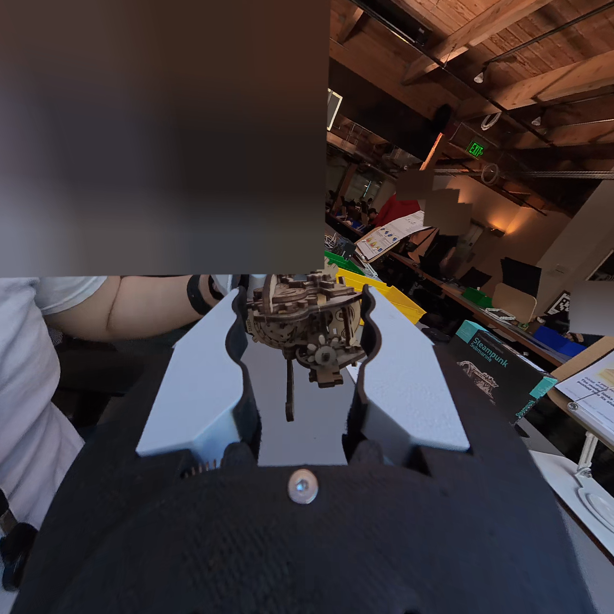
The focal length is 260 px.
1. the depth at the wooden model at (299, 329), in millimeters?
It's about 137 mm away.
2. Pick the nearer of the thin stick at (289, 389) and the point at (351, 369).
The thin stick at (289, 389) is nearer.
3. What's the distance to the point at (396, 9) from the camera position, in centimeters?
Its depth is about 285.0 cm.
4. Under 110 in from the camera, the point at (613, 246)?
Nope
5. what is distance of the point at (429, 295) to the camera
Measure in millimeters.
Maybe 2851 mm.
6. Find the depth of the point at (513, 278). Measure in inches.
The point at (513, 278) sits about 79.0 in away.
